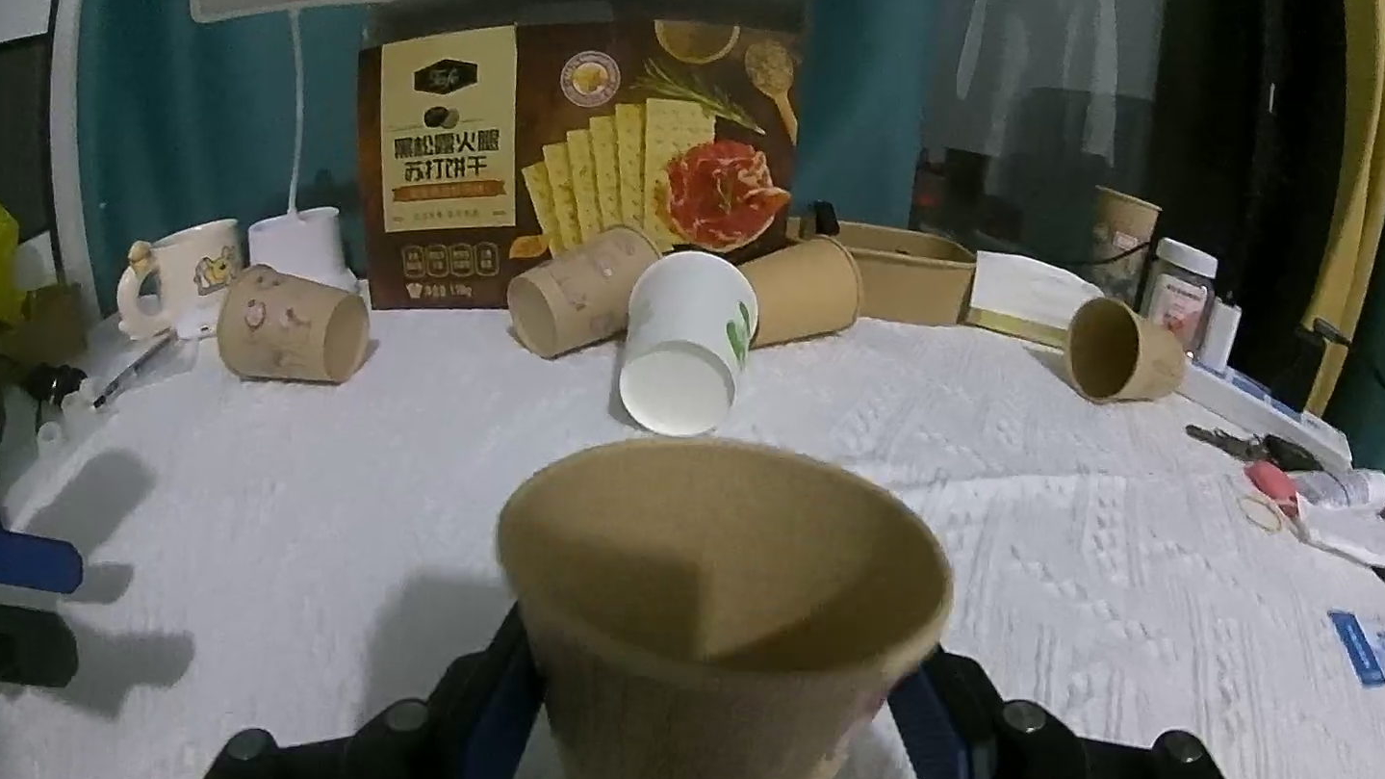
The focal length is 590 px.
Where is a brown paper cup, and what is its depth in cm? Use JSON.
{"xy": [282, 325], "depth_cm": 27.4}
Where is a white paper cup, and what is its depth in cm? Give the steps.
Location: (694, 303)
Endpoints: (629, 326), (744, 362)
Apparent size = sqrt((744 - 629)**2 + (362 - 326)**2) = 121 px
Real size ~ 5.8 cm
Distance = focal length * real size / apparent size = 590 * 5.8 / 121 = 28.3 cm
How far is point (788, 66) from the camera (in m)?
0.35
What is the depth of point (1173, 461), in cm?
29.4
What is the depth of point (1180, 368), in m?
0.34
